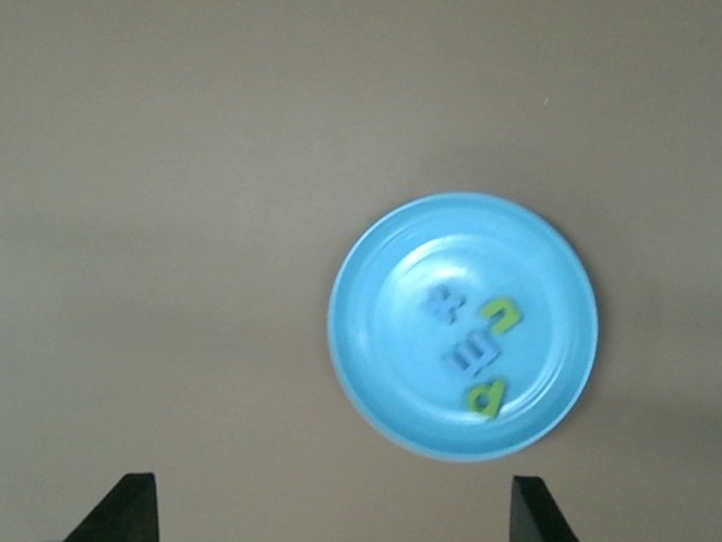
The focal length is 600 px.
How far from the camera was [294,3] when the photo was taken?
50.2cm

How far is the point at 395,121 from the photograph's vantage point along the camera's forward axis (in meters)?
0.48

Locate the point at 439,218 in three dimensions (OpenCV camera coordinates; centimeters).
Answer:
(6.0, -4.0, 45.8)

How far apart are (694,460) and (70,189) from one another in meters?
0.58

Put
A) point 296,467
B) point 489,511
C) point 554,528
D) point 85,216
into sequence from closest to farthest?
point 554,528, point 489,511, point 296,467, point 85,216

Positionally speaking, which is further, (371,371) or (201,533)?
(201,533)

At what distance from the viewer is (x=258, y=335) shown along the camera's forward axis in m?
0.52

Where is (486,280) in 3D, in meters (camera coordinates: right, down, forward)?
(0.095, 0.007, 0.455)

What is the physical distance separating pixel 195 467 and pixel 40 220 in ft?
0.93

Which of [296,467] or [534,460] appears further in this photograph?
[296,467]

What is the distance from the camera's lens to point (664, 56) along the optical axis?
1.381 feet

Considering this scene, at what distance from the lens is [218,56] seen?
0.52m

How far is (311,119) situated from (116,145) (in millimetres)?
194

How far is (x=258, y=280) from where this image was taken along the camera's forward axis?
1.703 feet

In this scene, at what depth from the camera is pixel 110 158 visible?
0.56m

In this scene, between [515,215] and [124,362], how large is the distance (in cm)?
37.9

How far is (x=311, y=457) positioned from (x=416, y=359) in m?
0.13

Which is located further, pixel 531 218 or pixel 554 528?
pixel 531 218

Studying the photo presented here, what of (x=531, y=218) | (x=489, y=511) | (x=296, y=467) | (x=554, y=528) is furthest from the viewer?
(x=296, y=467)

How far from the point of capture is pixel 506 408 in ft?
1.48

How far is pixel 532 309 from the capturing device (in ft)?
1.46

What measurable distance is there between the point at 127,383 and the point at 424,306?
29.5 centimetres

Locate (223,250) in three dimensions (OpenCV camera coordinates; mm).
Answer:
(-121, -17, 529)
